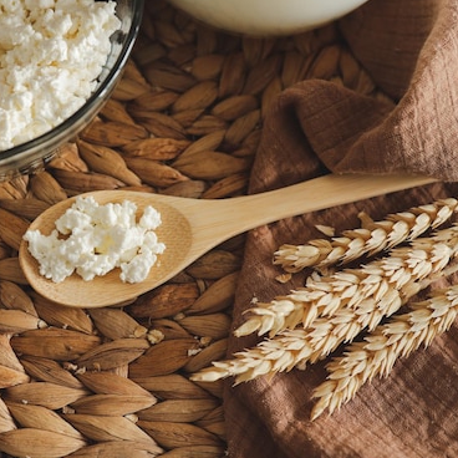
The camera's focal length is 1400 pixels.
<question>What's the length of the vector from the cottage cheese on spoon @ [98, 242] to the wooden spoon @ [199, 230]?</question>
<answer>0.044 m</answer>
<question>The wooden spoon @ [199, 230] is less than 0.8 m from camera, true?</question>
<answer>Yes</answer>
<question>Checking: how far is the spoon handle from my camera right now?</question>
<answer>0.594 m</answer>
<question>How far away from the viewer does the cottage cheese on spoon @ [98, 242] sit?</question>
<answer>0.579 m</answer>
